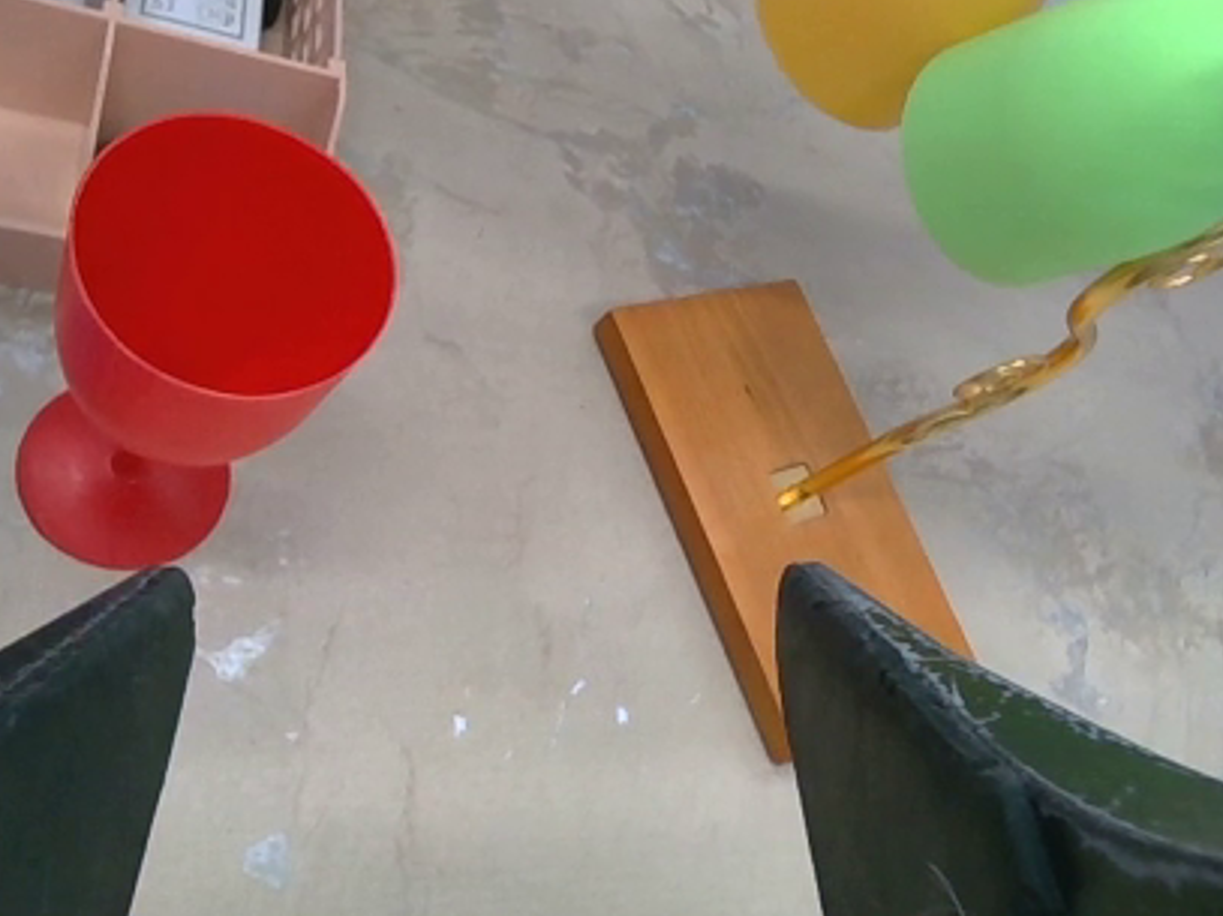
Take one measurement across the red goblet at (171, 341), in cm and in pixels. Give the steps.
Real size ≈ 7.5 cm
Edges: (55, 316), (337, 378)
Size in the image = √((337 − 55)² + (378 − 316)²) = 289 px
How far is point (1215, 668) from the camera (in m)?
0.652
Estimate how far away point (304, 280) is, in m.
0.341
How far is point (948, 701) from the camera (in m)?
0.096
